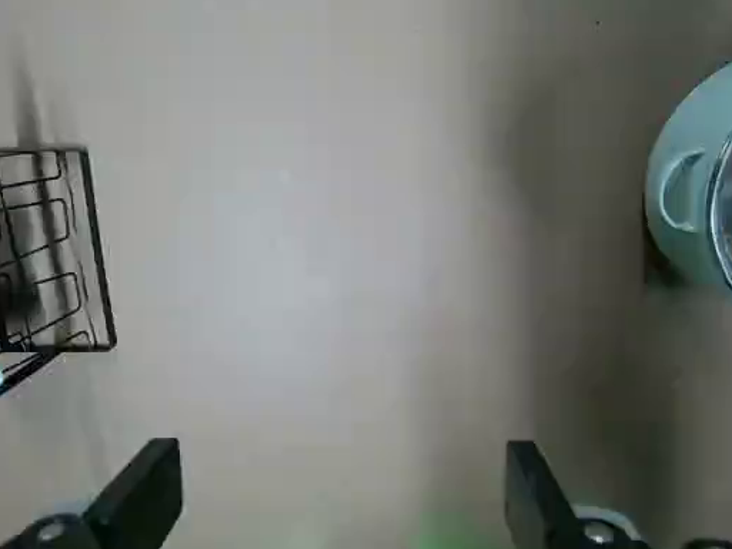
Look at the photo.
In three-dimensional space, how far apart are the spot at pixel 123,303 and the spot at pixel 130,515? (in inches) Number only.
22.3
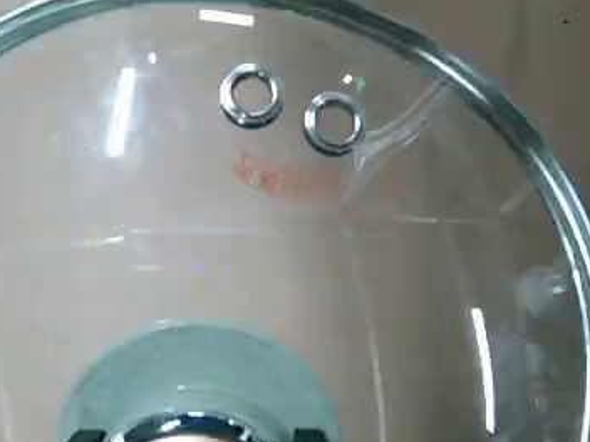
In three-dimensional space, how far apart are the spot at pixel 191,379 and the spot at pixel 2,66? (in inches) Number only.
5.3
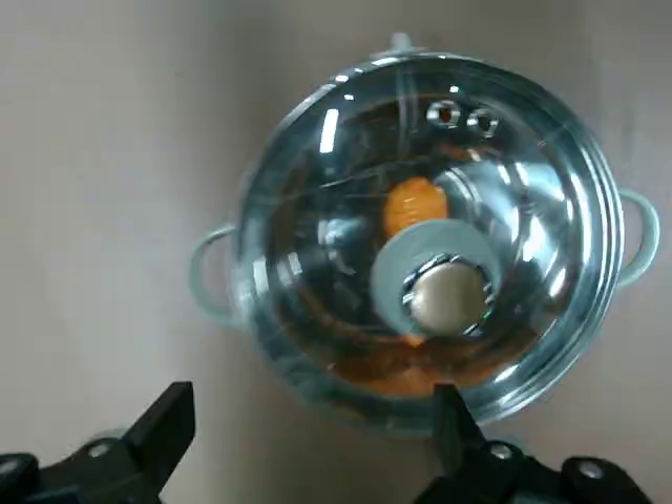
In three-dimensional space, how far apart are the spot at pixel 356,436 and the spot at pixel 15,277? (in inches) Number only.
14.9
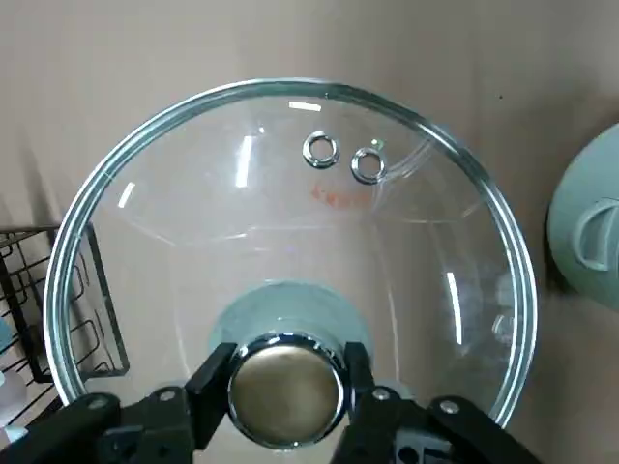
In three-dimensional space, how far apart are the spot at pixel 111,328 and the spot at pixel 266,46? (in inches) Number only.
16.9
